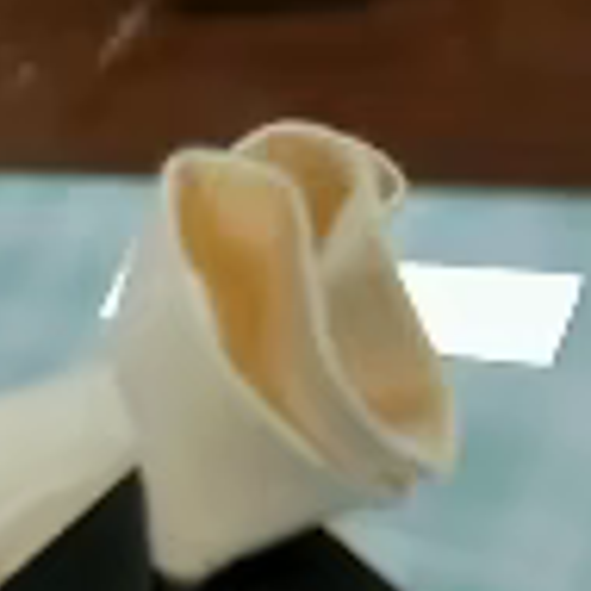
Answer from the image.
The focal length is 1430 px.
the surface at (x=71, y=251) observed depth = 86.7 cm
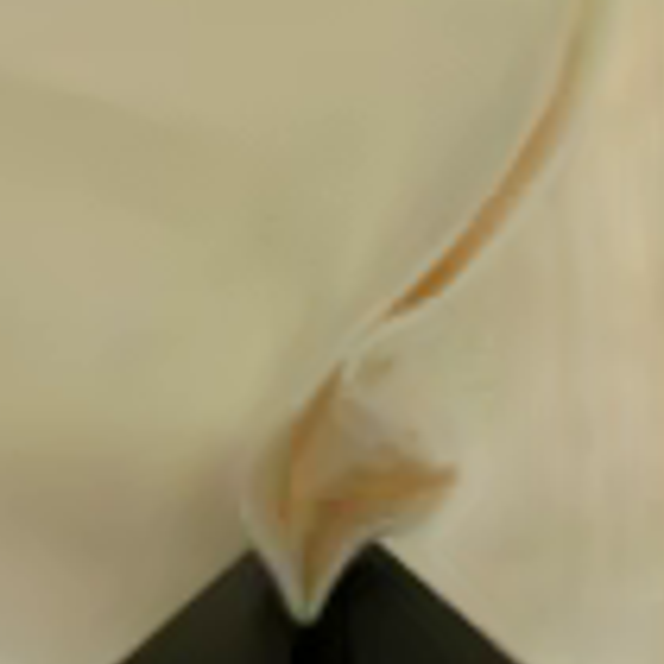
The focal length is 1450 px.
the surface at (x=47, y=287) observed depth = 27.3 cm
